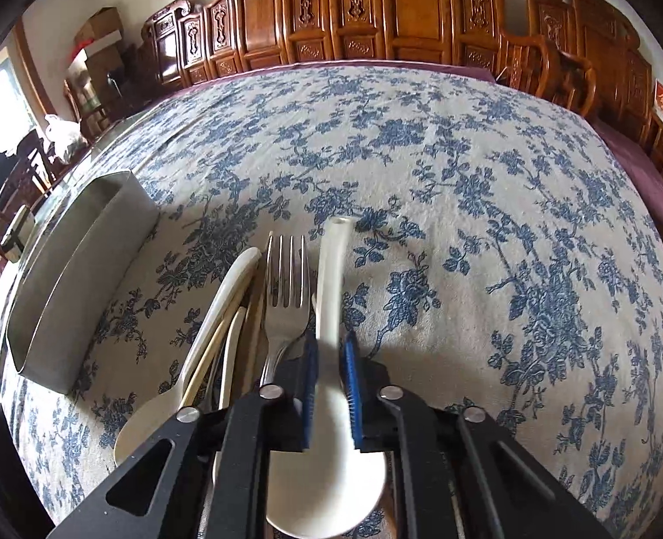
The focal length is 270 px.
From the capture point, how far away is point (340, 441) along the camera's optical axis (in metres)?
0.101

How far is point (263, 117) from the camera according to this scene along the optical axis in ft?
0.988

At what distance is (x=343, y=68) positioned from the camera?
1.332 feet

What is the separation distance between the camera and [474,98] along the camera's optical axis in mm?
286

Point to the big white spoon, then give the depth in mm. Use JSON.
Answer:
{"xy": [328, 486], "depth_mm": 86}

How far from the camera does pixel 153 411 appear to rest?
4.24 inches

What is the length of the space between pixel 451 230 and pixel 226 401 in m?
0.165

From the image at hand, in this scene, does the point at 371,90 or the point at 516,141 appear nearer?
the point at 516,141

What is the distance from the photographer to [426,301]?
0.137 meters

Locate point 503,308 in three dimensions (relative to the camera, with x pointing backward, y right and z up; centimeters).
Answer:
(-12.6, 9.5, -2.1)

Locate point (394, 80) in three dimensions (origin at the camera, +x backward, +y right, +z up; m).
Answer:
(-0.337, 0.099, 0.297)

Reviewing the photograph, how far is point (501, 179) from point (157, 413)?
0.294 meters

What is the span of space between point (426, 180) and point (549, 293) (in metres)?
0.122

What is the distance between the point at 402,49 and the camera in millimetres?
762

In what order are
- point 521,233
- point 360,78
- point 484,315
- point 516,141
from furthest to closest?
point 360,78 > point 516,141 > point 521,233 > point 484,315

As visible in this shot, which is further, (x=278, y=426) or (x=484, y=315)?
(x=484, y=315)

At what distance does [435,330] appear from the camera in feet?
0.417

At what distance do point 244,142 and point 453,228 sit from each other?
9.36 inches
